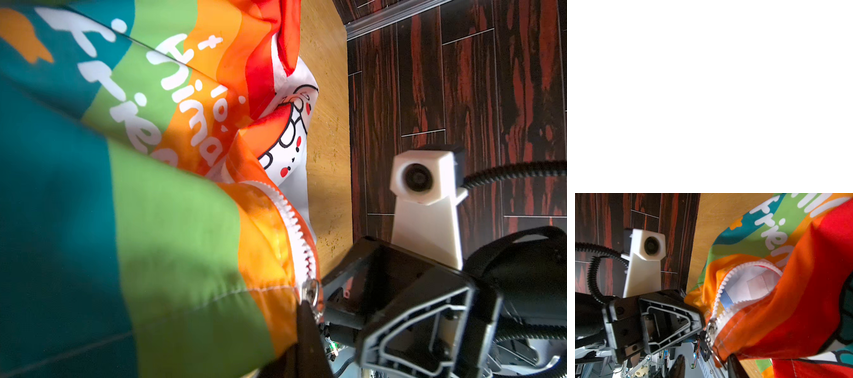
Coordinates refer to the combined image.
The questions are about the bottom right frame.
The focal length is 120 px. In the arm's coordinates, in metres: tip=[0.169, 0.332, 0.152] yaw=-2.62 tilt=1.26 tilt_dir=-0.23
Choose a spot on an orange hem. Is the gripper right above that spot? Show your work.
Orange hem: at (696, 303)
Spot straight below the gripper: (702, 360)
Gap right in the picture ≈ -0.021 m
Gap up in the picture ≈ 0.044 m
Picture right, in the arm's axes = (cos(yaw), sin(yaw)) = (cos(-2.62), sin(-2.62)) = (-0.867, -0.498)
Picture up, in the arm's axes = (-sin(yaw), cos(yaw)) = (0.498, -0.867)
Move = gap right × picture right + gap up × picture up = -0.021 × (-0.867, -0.498) + 0.044 × (0.498, -0.867) = (0.040, -0.028) m
New position = tip + move = (0.169, 0.332) + (0.040, -0.028) = (0.209, 0.304) m
Length of the move = √(0.040² + (-0.028)²) = 0.049 m
Lined up (within 0.02 m)? 0.049 ≥ 0.02, so no
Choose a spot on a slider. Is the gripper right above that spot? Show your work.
Slider: at (710, 327)
Spot straight below the gripper: (702, 360)
Gap right in the picture ≈ -0.005 m (as if seen from straight overhead; perspective puts the point's pixel right of the landing spot)
Gap up in the picture ≈ 0.023 m
Picture right, in the arm's axes = (cos(yaw), sin(yaw)) = (cos(-2.62), sin(-2.62)) = (-0.867, -0.498)
Picture up, in the arm's axes = (-sin(yaw), cos(yaw)) = (0.498, -0.867)
Move = gap right × picture right + gap up × picture up = -0.005 × (-0.867, -0.498) + 0.023 × (0.498, -0.867) = (0.016, -0.017) m
New position = tip + move = (0.169, 0.332) + (0.016, -0.017) = (0.185, 0.315) m
Length of the move = √(0.016² + (-0.017)²) = 0.023 m
Lined up (within 0.02 m)? 0.023 ≥ 0.02, so no
